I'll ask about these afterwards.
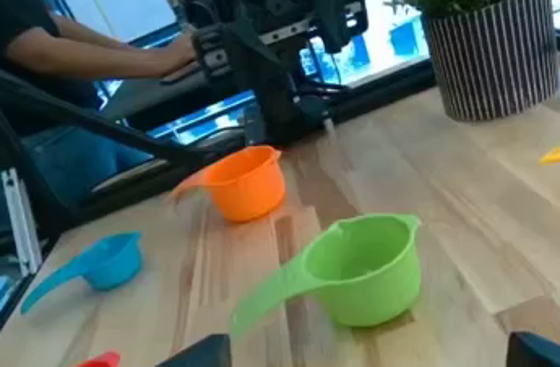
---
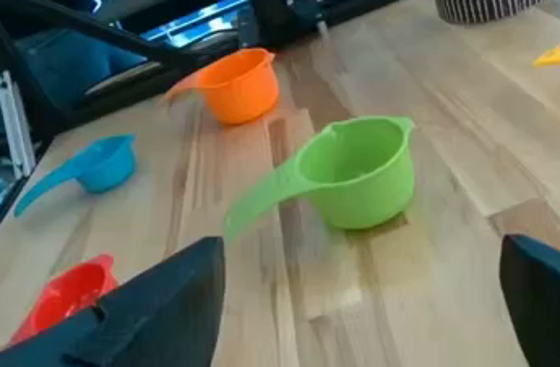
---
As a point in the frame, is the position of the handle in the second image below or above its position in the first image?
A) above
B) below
A) above

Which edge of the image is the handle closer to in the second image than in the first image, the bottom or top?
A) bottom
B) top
B) top

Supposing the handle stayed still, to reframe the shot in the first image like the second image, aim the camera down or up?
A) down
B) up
A) down

